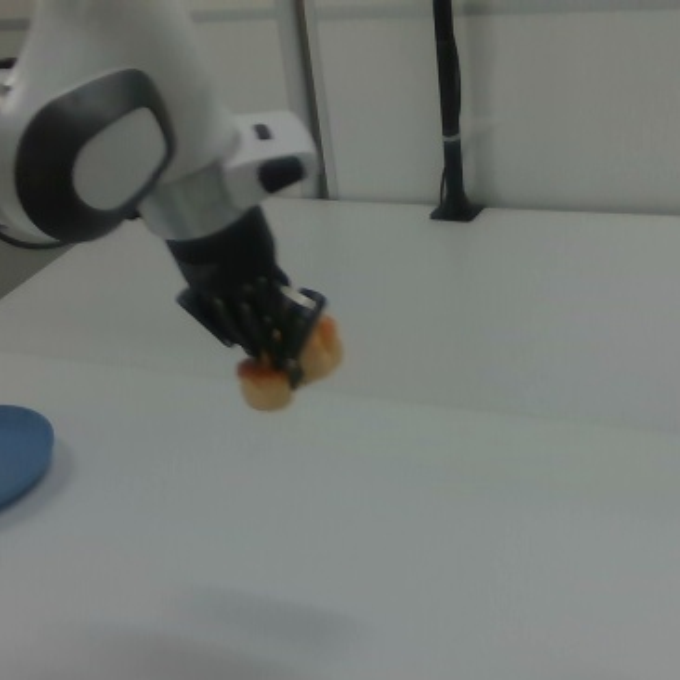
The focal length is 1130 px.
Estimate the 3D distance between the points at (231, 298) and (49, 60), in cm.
24.7
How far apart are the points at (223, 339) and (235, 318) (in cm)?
3.9
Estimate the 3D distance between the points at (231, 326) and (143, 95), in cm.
23.7
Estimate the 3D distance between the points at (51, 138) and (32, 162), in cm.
1.7
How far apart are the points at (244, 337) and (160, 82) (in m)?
0.243
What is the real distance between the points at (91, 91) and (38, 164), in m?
0.055
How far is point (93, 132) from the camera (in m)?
0.650
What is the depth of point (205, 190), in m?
0.750
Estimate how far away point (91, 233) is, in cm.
68.7
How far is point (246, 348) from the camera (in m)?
0.901
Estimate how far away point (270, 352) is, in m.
0.889
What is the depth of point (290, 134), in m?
0.776
